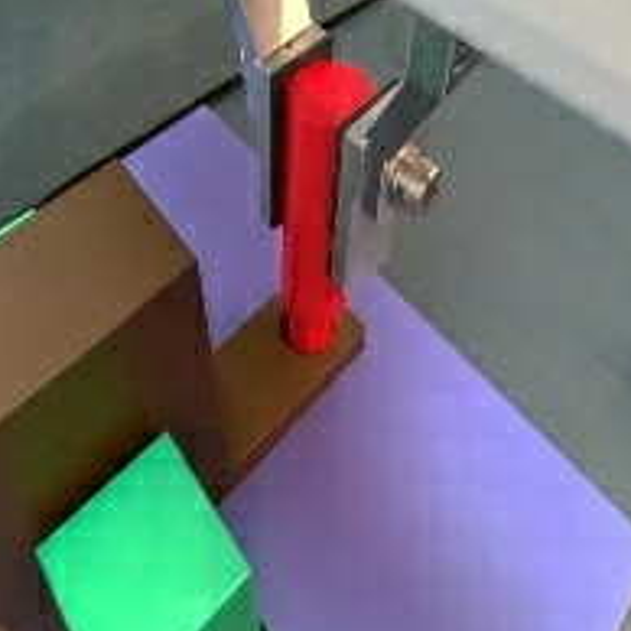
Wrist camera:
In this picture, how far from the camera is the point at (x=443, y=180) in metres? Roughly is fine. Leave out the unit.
0.32
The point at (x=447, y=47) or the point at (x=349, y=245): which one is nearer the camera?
point at (x=447, y=47)
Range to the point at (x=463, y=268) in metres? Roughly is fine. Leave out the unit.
0.28
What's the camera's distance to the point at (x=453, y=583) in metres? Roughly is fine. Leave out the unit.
0.15
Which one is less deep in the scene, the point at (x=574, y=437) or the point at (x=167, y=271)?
point at (x=167, y=271)
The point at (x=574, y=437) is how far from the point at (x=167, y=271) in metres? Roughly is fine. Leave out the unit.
0.21
